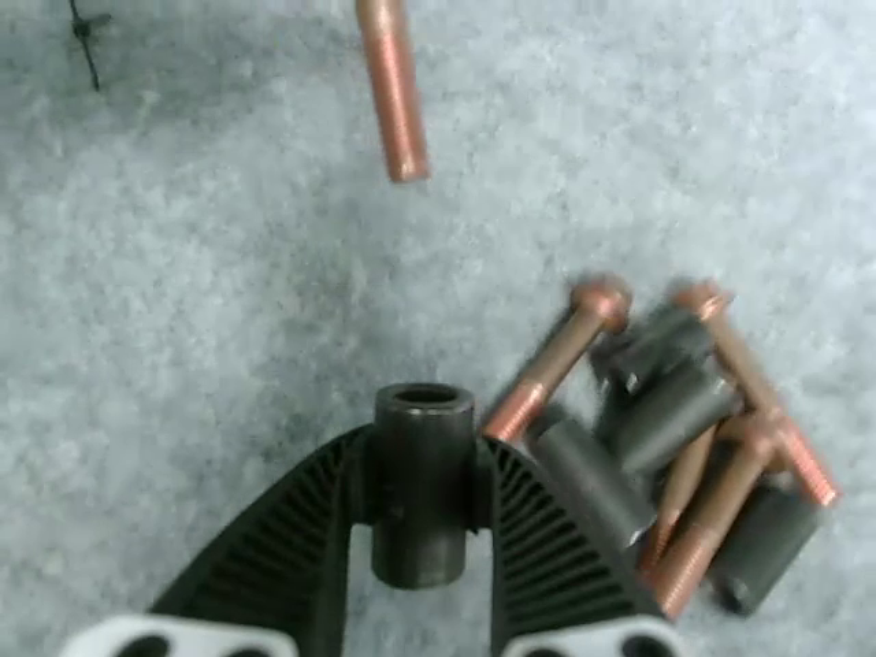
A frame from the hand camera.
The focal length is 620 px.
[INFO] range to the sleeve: 11.3 centimetres.
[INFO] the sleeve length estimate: 3.8 centimetres.
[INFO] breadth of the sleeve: 2.2 centimetres.
